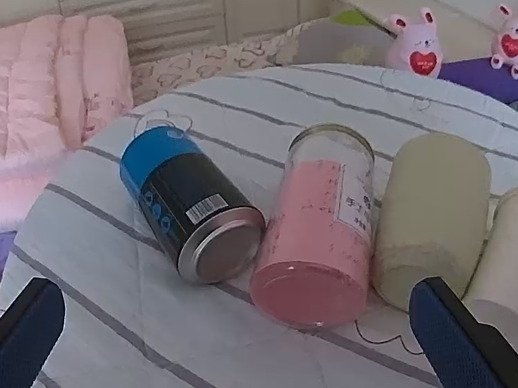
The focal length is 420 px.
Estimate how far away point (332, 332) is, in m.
0.233
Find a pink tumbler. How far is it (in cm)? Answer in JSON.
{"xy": [312, 269], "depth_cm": 20.6}
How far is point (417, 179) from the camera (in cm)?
25.0
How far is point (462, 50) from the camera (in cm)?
112.2
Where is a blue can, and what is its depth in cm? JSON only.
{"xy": [200, 217], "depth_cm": 24.3}
